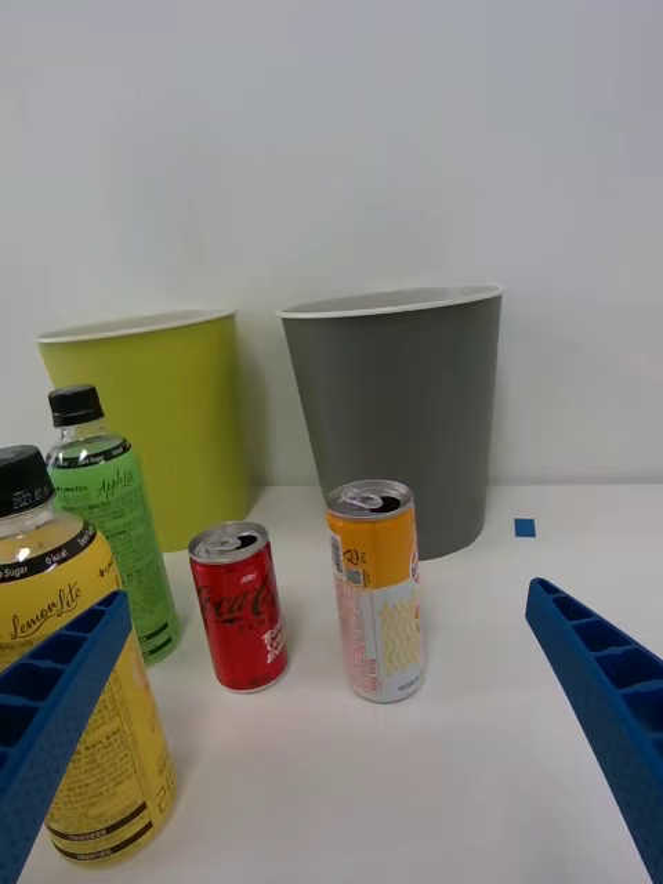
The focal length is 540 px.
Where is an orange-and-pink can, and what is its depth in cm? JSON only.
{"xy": [377, 590], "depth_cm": 31.2}
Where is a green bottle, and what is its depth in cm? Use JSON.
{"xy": [113, 524], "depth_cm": 36.1}
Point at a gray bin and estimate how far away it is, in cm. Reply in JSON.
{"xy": [401, 412], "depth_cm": 44.1}
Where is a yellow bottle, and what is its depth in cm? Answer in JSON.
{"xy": [116, 746], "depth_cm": 25.0}
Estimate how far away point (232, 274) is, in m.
0.618
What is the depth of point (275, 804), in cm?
28.5
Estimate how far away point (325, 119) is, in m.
0.542
